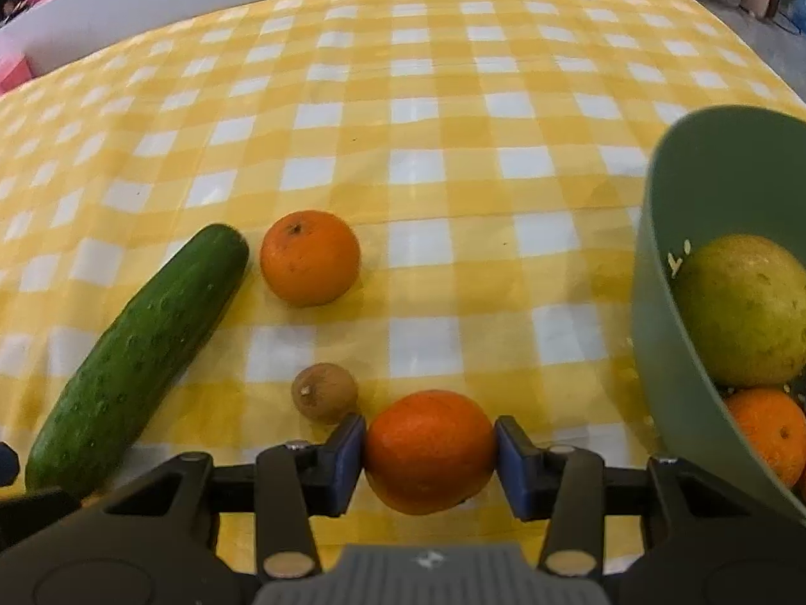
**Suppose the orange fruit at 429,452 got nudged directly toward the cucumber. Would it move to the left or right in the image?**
left

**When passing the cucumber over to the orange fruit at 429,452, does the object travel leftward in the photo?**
no

